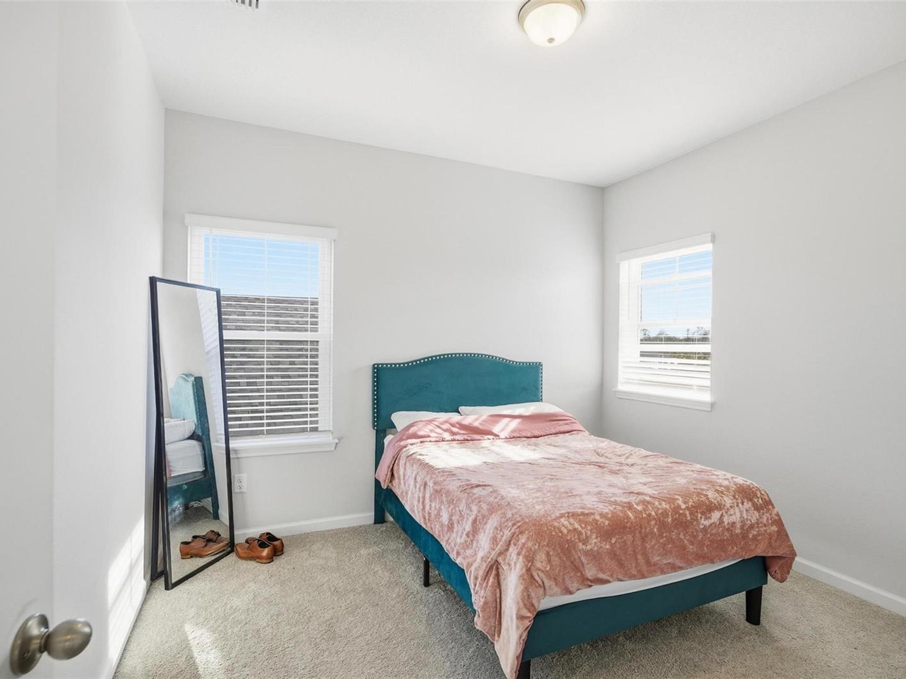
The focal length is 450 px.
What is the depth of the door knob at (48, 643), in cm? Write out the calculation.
Opposite edges: (9, 654), (92, 626)
Real size ≈ 11.8 cm
Apparent size = √((92 - 9)² + (654 - 626)²) = 88 px
Distance = focal length × real size / apparent size = 450 × 11.8 / 88 = 60.3 cm
